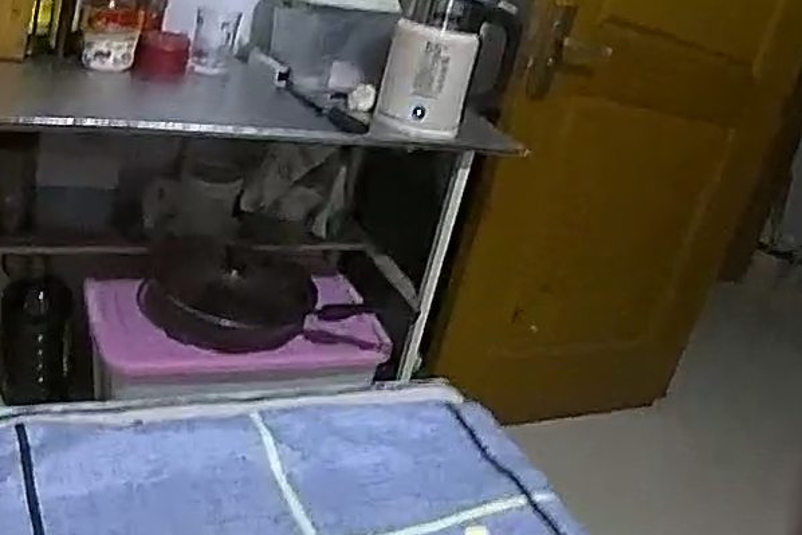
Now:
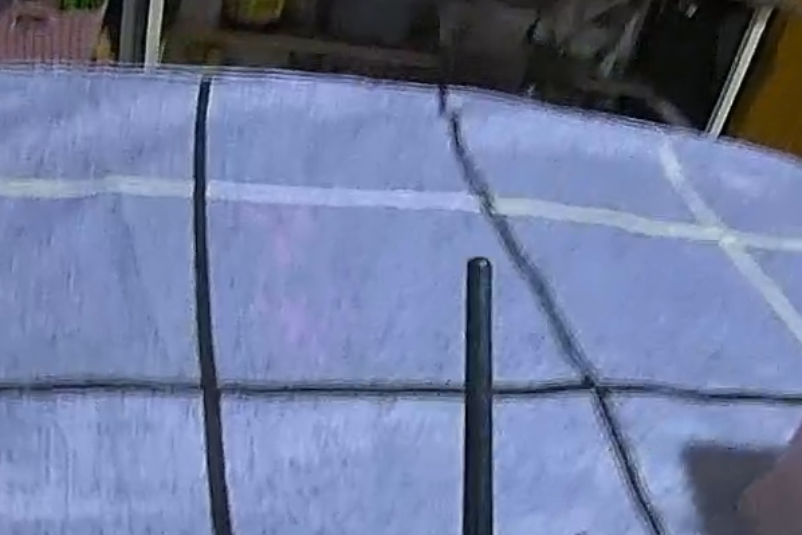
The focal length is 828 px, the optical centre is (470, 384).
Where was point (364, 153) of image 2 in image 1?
out of view
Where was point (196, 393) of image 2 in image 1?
out of view
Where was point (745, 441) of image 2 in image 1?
out of view
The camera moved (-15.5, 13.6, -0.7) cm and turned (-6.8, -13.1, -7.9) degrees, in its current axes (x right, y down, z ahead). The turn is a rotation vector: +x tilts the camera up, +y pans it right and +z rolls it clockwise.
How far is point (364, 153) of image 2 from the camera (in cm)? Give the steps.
Match in image 1: out of view, so can't triangulate
Depth ≈ 47.8 cm
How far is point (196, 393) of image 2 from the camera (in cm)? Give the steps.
Match in image 1: out of view, so can't triangulate
Depth ≈ 30.9 cm
